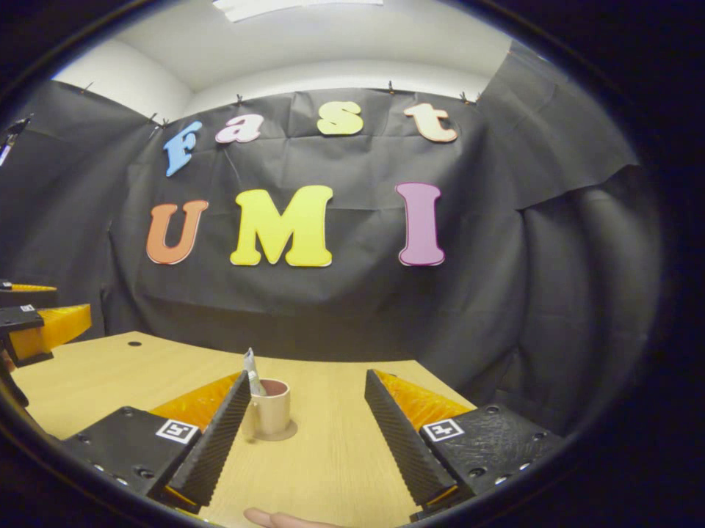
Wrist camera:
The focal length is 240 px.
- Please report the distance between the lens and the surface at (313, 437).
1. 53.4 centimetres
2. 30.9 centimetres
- 2
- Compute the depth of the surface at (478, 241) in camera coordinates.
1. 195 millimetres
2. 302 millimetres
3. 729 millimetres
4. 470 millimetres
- 3
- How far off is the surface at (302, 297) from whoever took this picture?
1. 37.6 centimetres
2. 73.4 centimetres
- 2
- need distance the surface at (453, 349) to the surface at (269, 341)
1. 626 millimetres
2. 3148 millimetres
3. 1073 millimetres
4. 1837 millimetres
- 1
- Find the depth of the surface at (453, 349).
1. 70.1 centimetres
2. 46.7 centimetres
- 1
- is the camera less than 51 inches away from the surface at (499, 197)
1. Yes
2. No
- 1
